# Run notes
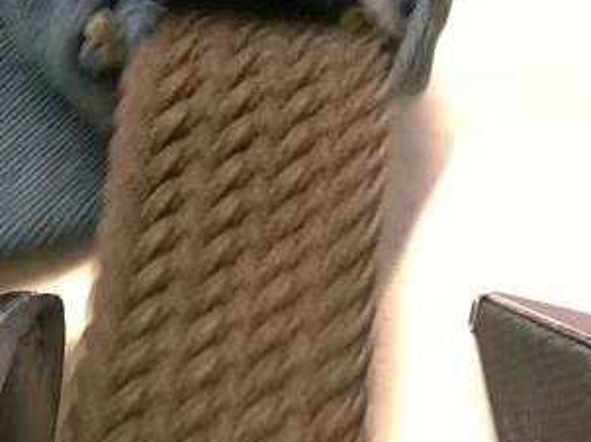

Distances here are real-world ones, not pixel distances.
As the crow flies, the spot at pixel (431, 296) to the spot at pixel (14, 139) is 2.5 inches.
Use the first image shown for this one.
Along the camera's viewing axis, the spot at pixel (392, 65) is 4.1 inches out.
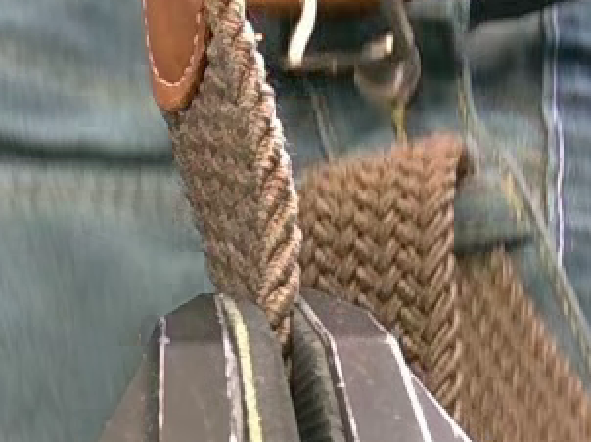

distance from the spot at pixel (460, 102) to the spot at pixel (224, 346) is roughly 6.3 inches
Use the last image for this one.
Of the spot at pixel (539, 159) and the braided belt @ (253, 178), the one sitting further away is the spot at pixel (539, 159).
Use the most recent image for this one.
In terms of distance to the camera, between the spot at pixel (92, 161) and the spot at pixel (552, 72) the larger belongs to the spot at pixel (552, 72).
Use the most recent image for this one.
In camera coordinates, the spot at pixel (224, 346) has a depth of 2.9 inches.
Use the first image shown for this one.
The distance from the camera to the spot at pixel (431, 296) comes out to 4.4 inches.
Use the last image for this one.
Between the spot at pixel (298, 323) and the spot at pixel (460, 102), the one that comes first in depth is the spot at pixel (298, 323).
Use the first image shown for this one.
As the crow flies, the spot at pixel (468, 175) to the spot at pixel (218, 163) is 1.8 inches.
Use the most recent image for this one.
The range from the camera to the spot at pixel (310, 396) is 2.9 inches.
